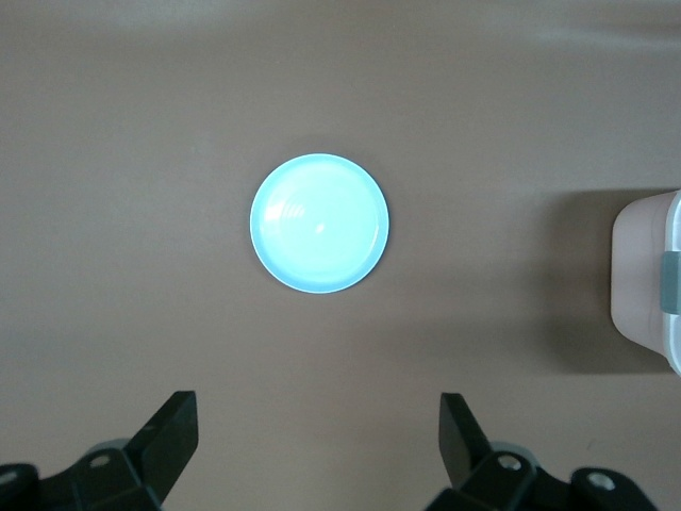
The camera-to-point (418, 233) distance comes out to 569 mm.
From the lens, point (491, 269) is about 572 mm away.
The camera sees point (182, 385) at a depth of 581 mm.
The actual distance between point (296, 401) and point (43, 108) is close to 533 mm.
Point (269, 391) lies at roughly 581 mm from the camera.
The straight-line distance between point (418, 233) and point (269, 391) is 304 mm.
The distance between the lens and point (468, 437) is 119 mm.
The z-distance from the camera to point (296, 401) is 582 mm.
